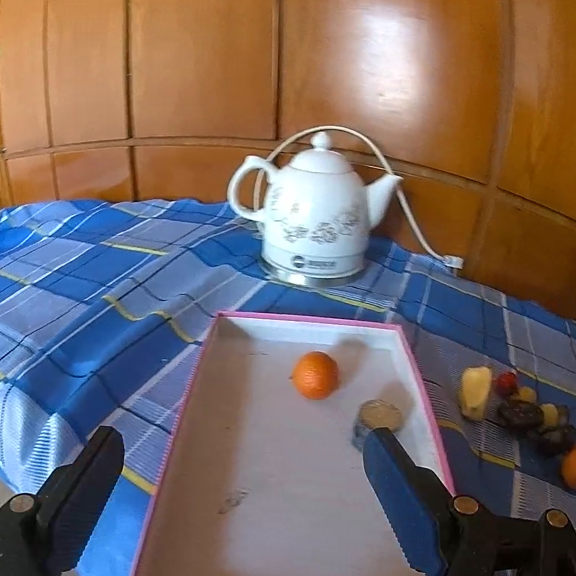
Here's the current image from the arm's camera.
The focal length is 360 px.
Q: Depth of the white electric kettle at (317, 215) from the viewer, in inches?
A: 16.0in
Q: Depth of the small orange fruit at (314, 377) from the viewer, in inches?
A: 10.8in
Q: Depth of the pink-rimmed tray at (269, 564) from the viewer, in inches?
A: 7.1in
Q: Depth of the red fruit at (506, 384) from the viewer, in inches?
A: 11.3in
